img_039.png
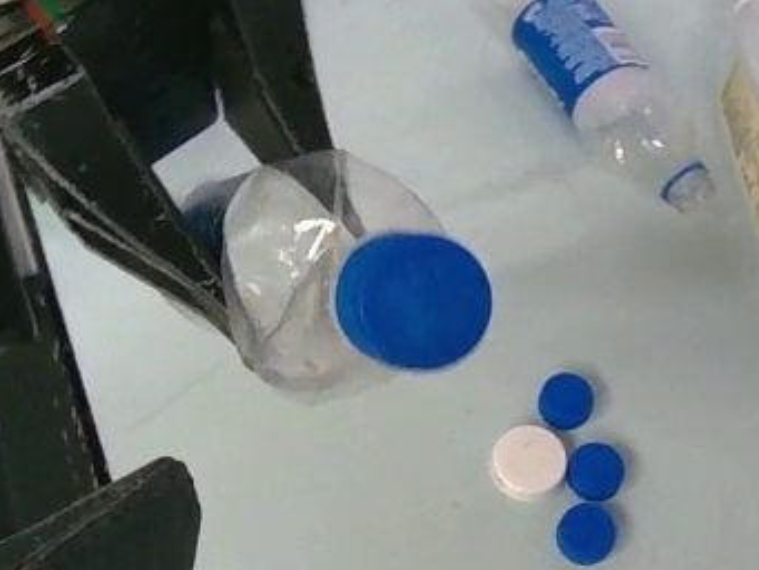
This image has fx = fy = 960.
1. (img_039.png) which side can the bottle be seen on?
right
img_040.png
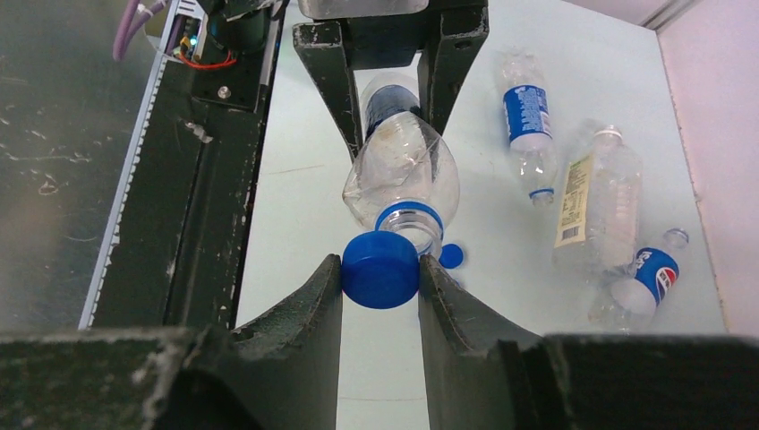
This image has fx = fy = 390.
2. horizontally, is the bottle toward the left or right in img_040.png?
right
